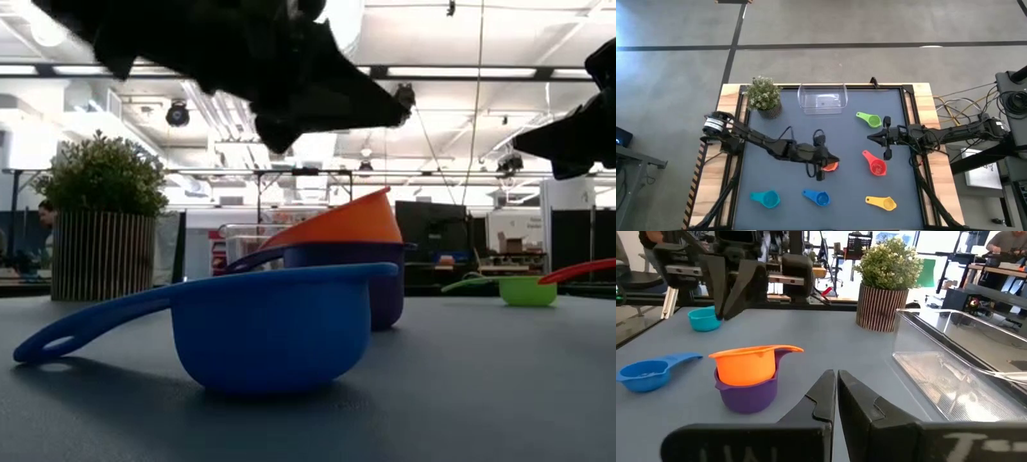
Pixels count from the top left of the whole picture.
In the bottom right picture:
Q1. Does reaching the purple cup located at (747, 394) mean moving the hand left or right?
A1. left

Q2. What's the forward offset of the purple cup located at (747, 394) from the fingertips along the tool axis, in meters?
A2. 0.130 meters

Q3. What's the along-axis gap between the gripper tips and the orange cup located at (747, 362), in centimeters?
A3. 14.2 centimeters

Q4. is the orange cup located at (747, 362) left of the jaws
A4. yes

